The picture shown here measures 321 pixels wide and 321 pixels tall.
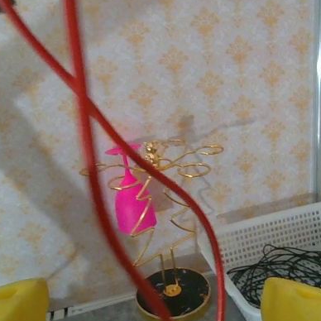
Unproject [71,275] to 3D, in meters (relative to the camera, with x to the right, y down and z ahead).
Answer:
(-0.205, 0.266, 0.730)

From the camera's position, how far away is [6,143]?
2.058 feet

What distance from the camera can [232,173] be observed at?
2.464 feet

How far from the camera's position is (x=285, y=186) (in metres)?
0.792

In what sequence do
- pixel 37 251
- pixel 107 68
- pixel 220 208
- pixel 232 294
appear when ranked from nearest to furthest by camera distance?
pixel 232 294 → pixel 107 68 → pixel 37 251 → pixel 220 208

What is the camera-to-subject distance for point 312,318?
0.067m

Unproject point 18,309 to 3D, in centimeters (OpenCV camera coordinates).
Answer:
(-3.2, 3.4, 7.1)

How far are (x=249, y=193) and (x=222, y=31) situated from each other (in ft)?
1.205

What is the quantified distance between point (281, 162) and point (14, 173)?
1.950ft

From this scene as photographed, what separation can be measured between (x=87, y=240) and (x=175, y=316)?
0.256 metres

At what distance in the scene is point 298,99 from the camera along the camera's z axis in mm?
738

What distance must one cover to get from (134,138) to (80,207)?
0.619 ft

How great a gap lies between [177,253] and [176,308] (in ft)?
0.595

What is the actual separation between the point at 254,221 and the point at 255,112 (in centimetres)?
24.1

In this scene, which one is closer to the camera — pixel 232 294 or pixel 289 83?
pixel 232 294

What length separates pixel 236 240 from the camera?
2.296 feet

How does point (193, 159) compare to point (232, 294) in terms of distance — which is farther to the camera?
point (193, 159)

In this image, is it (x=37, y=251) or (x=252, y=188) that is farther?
(x=252, y=188)

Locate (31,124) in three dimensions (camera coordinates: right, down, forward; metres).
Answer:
(-0.253, -0.070, 0.628)

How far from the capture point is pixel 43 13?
579 millimetres

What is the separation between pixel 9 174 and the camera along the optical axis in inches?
25.36

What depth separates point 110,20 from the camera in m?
0.613

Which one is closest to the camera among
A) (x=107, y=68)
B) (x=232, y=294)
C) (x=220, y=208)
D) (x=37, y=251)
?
(x=232, y=294)
